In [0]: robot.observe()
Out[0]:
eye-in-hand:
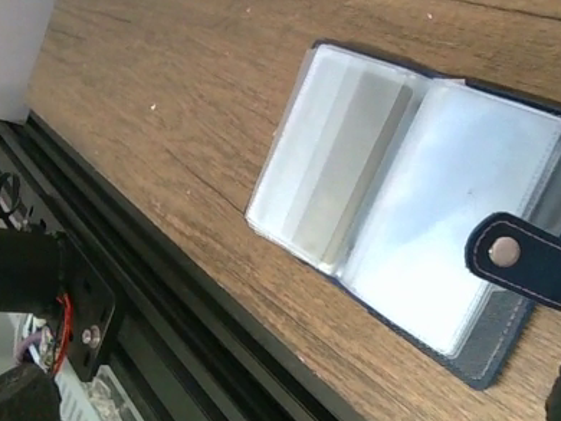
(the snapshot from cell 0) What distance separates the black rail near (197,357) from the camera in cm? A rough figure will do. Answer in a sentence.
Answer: The distance between the camera and the black rail near (197,357) comes out to 33 cm.
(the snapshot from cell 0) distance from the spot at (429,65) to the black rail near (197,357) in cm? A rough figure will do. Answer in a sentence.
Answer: Taking depth into account, the spot at (429,65) and the black rail near (197,357) are 20 cm apart.
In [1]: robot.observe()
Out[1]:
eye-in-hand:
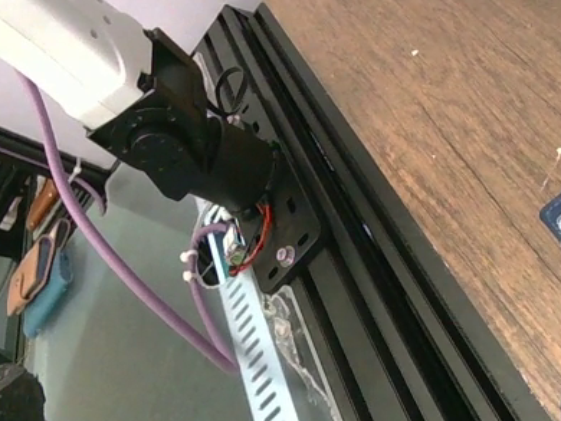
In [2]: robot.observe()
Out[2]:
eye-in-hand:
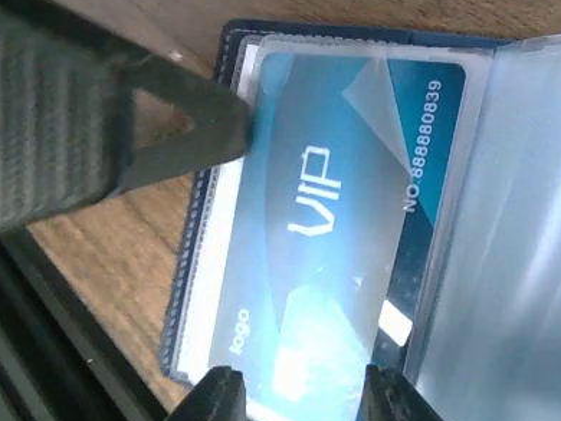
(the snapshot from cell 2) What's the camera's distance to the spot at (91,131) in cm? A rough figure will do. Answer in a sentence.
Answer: The spot at (91,131) lies at roughly 6 cm from the camera.
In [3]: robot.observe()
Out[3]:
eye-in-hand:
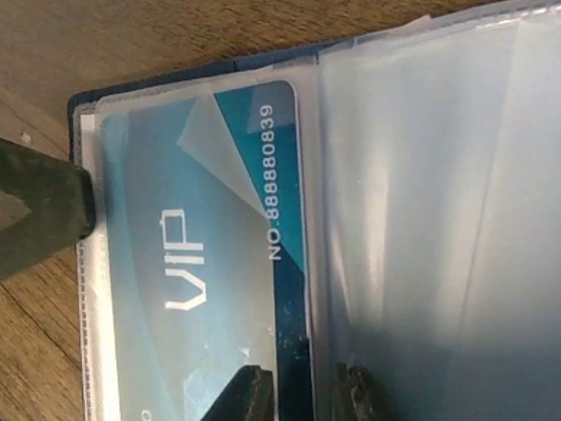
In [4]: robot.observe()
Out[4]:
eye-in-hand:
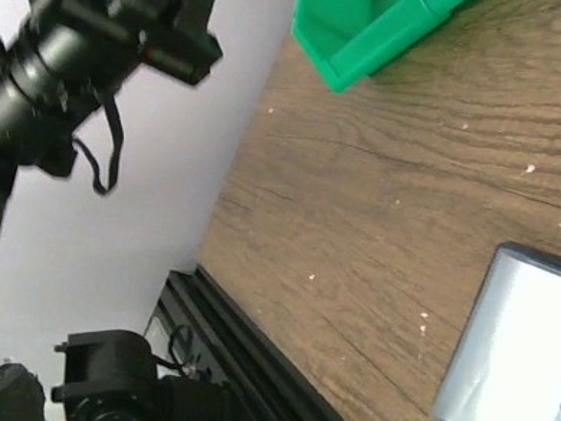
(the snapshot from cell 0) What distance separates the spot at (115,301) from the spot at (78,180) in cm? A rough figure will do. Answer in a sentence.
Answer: As the crow flies, the spot at (115,301) to the spot at (78,180) is 15 cm.
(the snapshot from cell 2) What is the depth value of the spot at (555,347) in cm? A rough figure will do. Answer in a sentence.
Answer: From the lens, the spot at (555,347) is about 10 cm away.
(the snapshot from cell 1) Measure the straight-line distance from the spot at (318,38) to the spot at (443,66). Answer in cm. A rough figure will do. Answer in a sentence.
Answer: The segment joining the spot at (318,38) and the spot at (443,66) has a length of 16 cm.
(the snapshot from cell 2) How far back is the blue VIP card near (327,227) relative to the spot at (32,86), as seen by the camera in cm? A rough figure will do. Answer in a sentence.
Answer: Depth-wise, the blue VIP card near (327,227) exceeds the spot at (32,86) by 7 cm.
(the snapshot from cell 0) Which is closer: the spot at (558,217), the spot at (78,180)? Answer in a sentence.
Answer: Of the spot at (558,217) and the spot at (78,180), the camera is closer to the spot at (558,217).
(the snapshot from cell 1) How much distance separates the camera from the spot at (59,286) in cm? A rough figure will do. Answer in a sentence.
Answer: The spot at (59,286) lies at roughly 73 cm from the camera.
